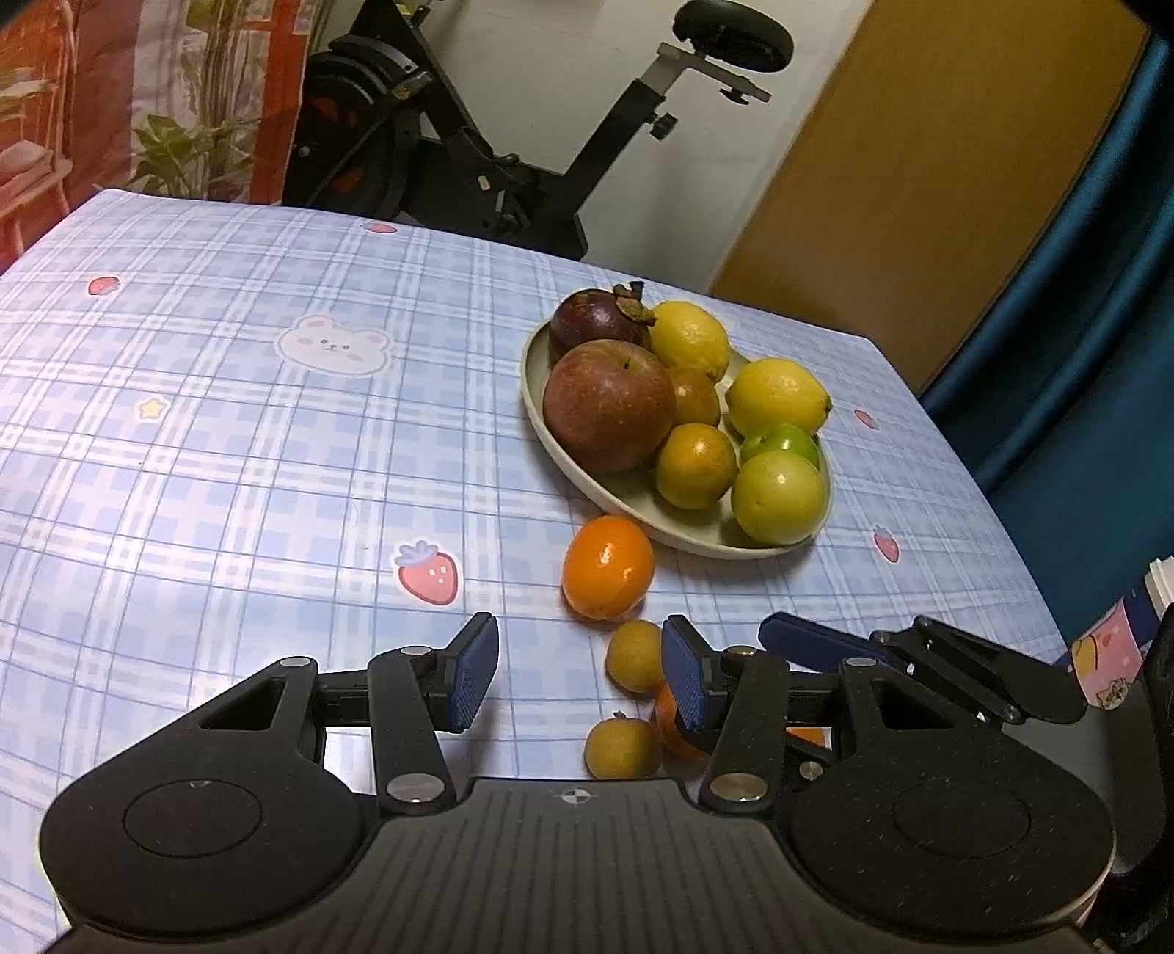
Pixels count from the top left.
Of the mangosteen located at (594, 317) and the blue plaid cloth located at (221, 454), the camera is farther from the mangosteen.
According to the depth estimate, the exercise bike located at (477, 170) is 71 cm from the camera.
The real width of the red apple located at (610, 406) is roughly 6 cm.
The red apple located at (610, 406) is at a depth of 23 cm.
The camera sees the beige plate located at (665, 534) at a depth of 23 cm.
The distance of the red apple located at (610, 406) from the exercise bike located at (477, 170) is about 68 cm.
